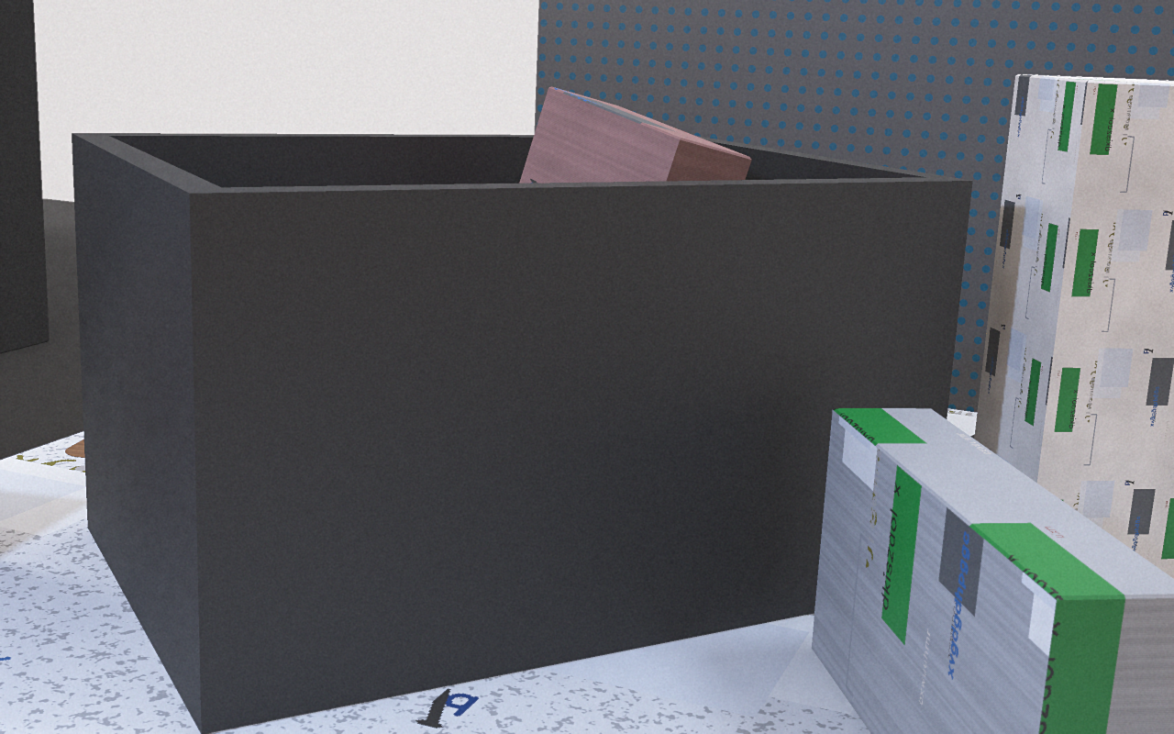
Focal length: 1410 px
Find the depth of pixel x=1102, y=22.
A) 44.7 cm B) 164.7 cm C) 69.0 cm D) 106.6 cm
D) 106.6 cm
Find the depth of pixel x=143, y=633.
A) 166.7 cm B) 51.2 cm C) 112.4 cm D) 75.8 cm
B) 51.2 cm
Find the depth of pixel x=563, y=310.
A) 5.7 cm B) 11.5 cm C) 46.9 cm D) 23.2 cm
C) 46.9 cm
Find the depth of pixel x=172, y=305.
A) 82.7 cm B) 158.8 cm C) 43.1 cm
C) 43.1 cm
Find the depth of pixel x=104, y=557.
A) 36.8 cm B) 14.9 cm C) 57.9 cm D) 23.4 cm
C) 57.9 cm
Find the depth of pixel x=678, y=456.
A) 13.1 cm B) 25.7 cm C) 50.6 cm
C) 50.6 cm
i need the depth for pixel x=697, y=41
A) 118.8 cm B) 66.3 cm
A) 118.8 cm
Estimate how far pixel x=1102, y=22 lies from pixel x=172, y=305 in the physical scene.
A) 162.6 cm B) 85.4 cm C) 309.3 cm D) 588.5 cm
B) 85.4 cm
